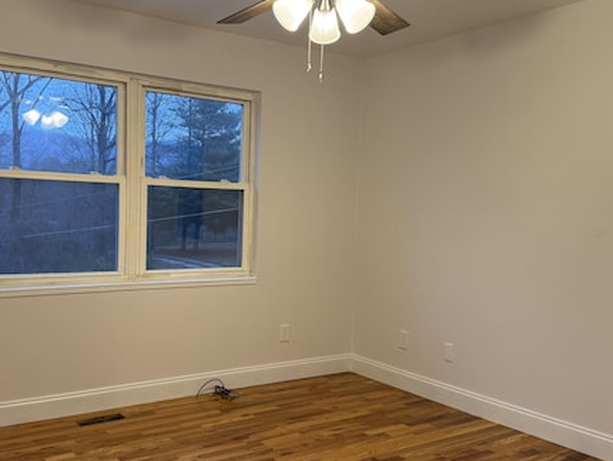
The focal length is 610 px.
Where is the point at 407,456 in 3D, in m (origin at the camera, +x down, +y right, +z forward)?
(1.19, 0.53, 3.19)

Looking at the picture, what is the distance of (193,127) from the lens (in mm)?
4087

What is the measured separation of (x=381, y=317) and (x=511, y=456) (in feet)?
5.00

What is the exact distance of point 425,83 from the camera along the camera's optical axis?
4.27 m

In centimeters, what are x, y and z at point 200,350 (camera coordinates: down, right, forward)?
(81, -72, 405)

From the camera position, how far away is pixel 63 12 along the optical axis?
3435 mm

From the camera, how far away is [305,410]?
12.5 ft

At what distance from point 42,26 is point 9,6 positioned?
19 cm

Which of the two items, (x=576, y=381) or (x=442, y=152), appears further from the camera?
(x=442, y=152)

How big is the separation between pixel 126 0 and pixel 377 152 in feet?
6.85

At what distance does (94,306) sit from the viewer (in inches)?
142

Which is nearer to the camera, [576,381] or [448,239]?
[576,381]

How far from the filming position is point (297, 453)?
3137 mm

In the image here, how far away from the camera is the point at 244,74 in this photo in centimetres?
417

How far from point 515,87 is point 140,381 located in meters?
2.92

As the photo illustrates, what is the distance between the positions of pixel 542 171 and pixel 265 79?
1.91m

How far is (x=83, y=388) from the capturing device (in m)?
3.57

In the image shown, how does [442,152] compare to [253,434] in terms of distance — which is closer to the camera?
[253,434]

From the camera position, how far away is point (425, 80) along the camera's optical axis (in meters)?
4.27

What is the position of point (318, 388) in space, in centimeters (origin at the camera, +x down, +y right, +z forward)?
(113, 8, 430)

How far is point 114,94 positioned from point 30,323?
1.48m
